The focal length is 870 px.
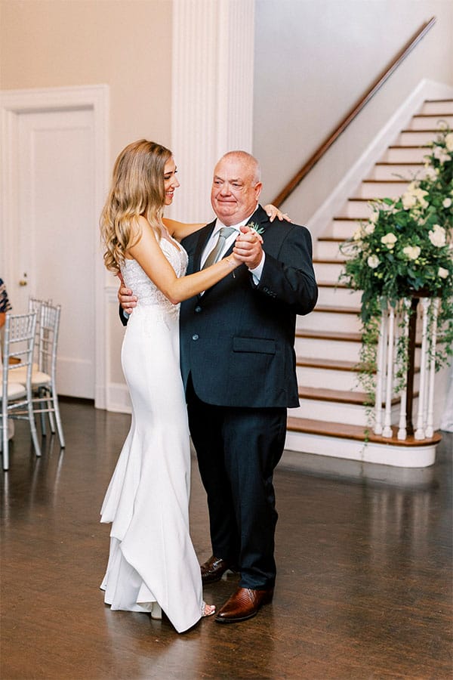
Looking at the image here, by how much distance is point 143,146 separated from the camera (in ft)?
10.7

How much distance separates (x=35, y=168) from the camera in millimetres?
8047

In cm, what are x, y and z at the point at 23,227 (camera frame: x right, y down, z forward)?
(-190, -105, 813)

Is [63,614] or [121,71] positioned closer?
[63,614]

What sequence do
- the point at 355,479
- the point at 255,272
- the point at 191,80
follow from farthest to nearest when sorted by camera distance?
the point at 191,80
the point at 355,479
the point at 255,272

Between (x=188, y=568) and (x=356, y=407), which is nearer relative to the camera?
(x=188, y=568)

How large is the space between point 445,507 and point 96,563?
2.08 meters

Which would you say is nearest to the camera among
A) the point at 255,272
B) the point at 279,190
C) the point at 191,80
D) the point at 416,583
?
the point at 255,272

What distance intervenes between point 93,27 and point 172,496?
522 cm

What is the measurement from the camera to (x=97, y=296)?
24.8 ft

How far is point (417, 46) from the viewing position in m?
9.87

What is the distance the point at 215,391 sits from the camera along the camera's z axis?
3.32m

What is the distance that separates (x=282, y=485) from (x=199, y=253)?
86.5 inches

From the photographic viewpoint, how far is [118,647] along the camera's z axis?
3145 millimetres

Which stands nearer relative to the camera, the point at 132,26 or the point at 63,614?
the point at 63,614

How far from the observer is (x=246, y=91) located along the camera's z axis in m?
6.46

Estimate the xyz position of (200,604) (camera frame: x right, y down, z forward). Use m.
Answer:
(-0.10, 1.03, 3.39)

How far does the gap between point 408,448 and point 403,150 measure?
173 inches

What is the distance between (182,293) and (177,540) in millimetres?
935

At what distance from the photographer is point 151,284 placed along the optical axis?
3373mm

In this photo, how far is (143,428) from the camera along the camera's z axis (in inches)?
134

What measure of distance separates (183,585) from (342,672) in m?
0.68

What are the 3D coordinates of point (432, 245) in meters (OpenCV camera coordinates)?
(1.33, -0.61, 5.62)
